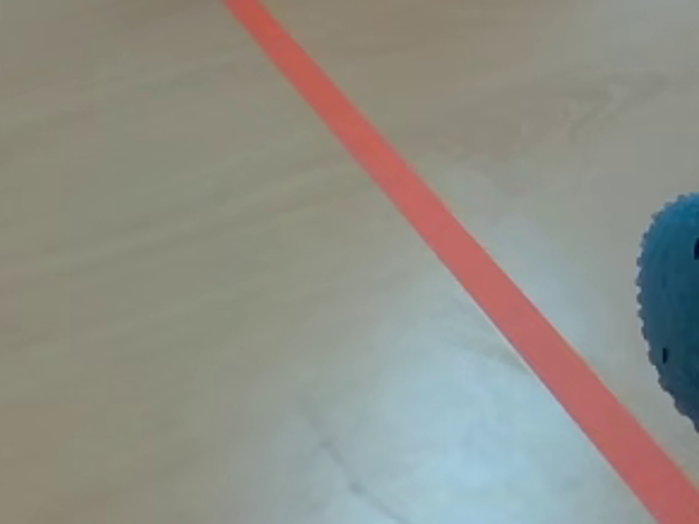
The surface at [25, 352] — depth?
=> 37.8 cm
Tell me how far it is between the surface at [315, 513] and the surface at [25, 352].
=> 13.8 cm
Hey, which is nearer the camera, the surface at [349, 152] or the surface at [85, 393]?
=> The surface at [85, 393]
